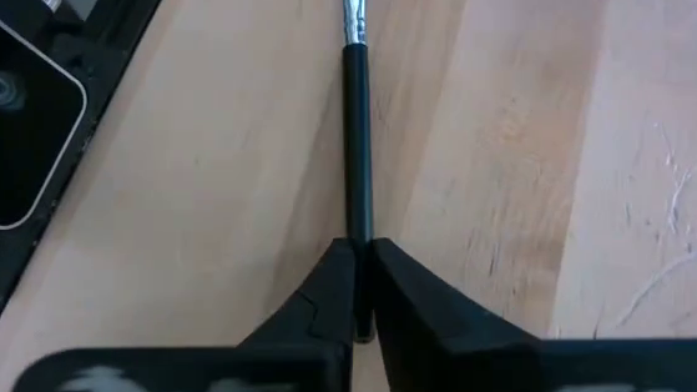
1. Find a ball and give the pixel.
Not in the image.
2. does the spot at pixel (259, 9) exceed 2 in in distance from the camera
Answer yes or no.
Yes.
